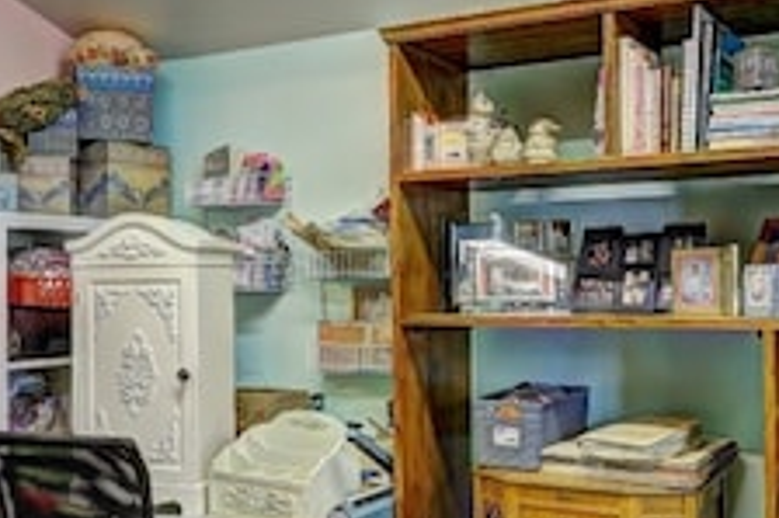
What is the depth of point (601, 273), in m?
2.285
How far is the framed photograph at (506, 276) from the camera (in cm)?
231.8
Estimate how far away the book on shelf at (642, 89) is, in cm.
210.7
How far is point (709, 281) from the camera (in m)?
2.115
